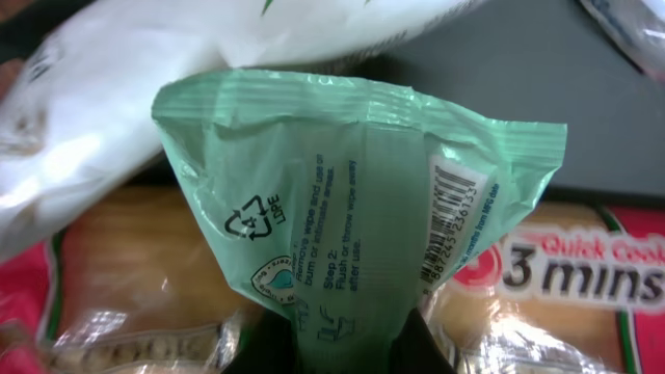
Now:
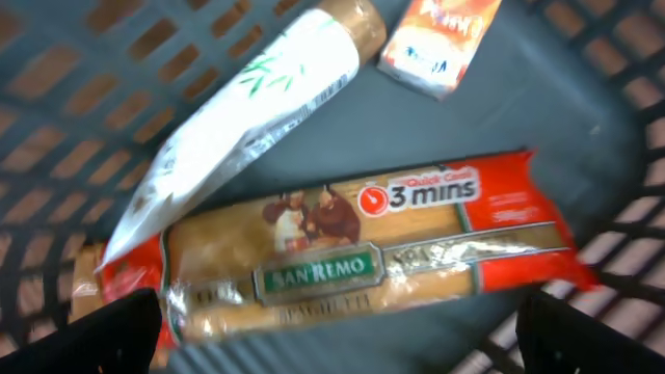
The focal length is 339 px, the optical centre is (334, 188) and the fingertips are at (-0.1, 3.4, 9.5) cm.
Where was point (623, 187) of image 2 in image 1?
out of view
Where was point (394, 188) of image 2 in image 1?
[515, 248]
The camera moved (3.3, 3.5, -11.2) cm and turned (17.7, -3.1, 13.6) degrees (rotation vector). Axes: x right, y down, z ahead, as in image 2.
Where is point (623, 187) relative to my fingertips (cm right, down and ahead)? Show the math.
In image 1: out of view, so can't triangulate
Estimated depth ≈ 22.2 cm
Right of the camera ≈ 19.3 cm
Down from the camera ≈ -0.1 cm
From the fingertips = (right, down, depth) − fingertips = (19.3, -0.1, 22.2) − (-0.1, 3.4, 9.5) = (19.4, -3.5, 12.7) cm
Would the fingertips close on that exact spot? no
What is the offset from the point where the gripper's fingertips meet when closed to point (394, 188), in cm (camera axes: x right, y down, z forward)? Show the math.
In image 1: (515, 248)
Lens distortion: small
Without the rotation = (515, 248) rotated by (-17.7, 3.1, -13.6) degrees = (581, 314)
Shift in x = 581 − 394 = 187 px
Pixels from centre = 581 − 334 = 247 px
Depth = (focal length × move right − pixels from centre × move ahead) / shift = (339 × 3.3 − 247 × (-11.2)) / 187 = (1118.7 − (-2766.4)) / 187 = 3885.1 / 187 = 20.8 cm
Right of the camera = (x − centre x) × depth / focal length = (394 − 334) × 20.8 / 339 = 3.7 cm
Down from the camera = (y − centre y) × depth / focal length = (188 − 188) × 20.8 / 339 = 0.0 cm
From the fingertips = (right, down, depth) − fingertips = (3.7, 0.0, 20.8) − (-0.1, 3.4, 9.5) = (3.8, -3.4, 11.3) cm
Would the fingertips close on that exact spot? no
